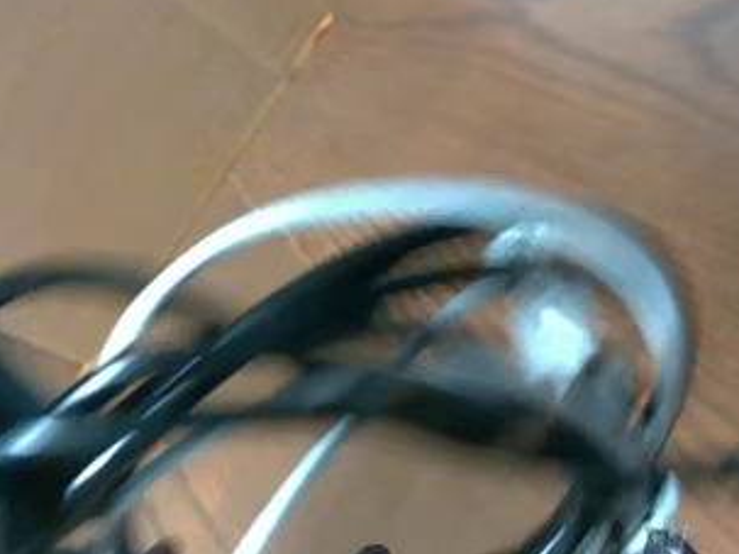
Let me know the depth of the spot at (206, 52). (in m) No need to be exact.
0.85 m
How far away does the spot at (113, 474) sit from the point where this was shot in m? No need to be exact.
0.11 m
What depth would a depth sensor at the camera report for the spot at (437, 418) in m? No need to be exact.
0.11 m
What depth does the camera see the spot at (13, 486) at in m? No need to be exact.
0.11 m
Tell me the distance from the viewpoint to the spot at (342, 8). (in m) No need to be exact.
0.87 m
